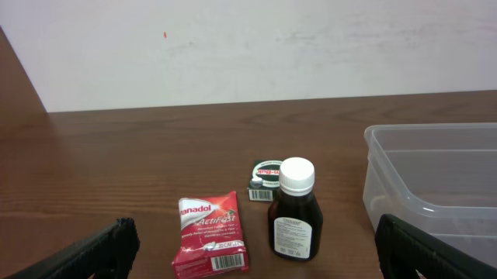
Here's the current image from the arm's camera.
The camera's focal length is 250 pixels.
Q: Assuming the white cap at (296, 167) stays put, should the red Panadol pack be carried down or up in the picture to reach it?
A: up
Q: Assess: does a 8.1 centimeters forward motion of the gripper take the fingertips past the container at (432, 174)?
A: No
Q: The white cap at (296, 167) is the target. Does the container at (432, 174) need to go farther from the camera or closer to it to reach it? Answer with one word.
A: closer
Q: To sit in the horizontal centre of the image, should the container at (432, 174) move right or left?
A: left
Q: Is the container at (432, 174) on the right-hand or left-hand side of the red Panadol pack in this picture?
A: right
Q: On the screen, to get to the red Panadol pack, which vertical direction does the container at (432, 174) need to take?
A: down
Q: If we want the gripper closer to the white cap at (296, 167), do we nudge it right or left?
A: right
